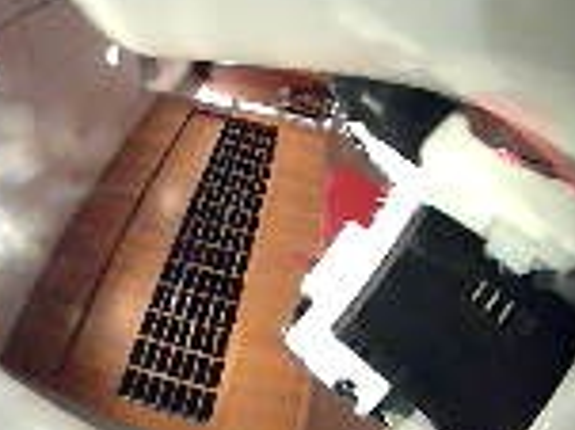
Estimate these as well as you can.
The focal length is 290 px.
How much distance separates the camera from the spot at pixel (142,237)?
About 3.03 m.
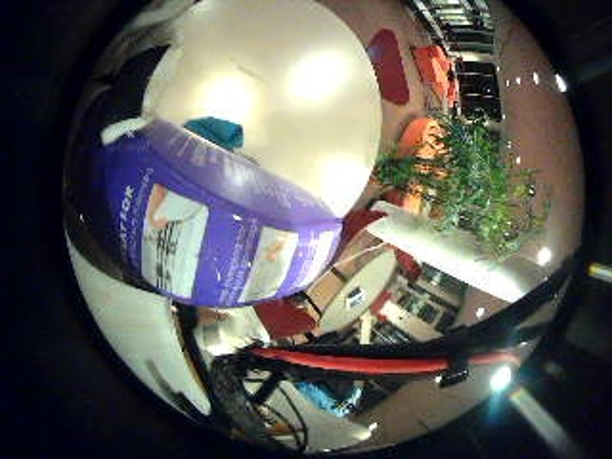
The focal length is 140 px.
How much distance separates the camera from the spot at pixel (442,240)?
About 1.25 m.
